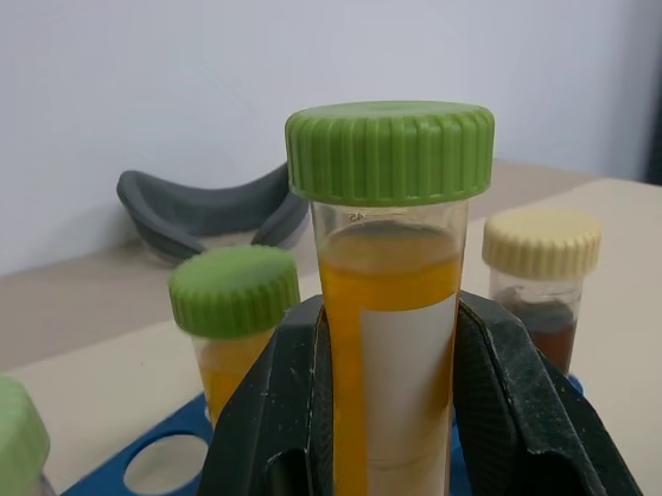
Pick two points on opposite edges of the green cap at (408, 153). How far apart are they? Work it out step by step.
True size ~ 3.4 cm
Opposite edges: (287, 153), (491, 153)
Apparent size = 491 - 287 = 204 px
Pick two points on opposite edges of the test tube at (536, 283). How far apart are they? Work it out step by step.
True size ~ 2.8 cm
Opposite edges: (490, 271), (581, 295)
Apparent size = sqrt((581 - 490)**2 + (295 - 271)**2) = 94 px
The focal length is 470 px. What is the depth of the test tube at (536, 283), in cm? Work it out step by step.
Distance from the camera = focal length * true size / apparent size = 470 * 2.8 / 94 = 14.0 cm
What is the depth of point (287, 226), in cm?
45.9
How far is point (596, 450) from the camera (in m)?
0.06
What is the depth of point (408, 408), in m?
0.09
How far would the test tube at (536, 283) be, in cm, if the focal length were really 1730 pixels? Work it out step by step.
Distance from the camera = focal length * true size / apparent size = 1730 * 2.8 / 94 = 51.5 cm
